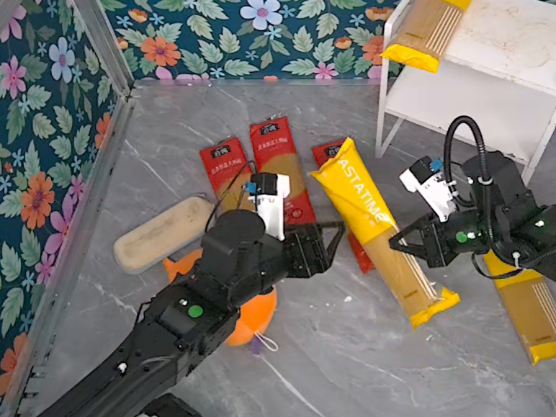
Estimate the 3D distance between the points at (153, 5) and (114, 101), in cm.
28.2
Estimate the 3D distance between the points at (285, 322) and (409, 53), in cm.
48.9
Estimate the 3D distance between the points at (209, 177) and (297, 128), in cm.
21.6
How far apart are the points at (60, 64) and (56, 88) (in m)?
0.049
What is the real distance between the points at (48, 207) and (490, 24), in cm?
86.8
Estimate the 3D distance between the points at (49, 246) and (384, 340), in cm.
64.9
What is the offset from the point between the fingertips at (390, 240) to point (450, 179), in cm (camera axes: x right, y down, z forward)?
8.0, -9.9, -6.0
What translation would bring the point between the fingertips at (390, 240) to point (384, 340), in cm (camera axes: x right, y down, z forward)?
-0.5, 17.7, 6.5
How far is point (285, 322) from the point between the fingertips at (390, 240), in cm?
24.4
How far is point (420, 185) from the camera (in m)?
0.748
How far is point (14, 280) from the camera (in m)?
0.889
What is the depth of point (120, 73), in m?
1.226
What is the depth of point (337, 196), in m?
0.834
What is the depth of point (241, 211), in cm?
63.0
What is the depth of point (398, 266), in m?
0.797
